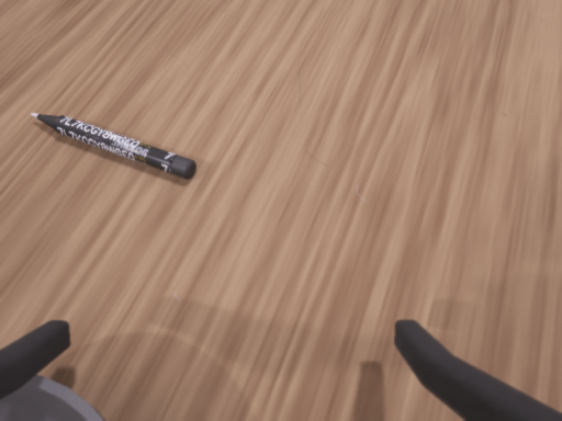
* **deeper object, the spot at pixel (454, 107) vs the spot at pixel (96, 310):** The spot at pixel (454, 107).
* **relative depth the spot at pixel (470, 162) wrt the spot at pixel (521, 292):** 2.7 centimetres.
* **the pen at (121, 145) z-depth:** 17.1 centimetres.
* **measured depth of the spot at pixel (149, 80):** 20.2 centimetres.
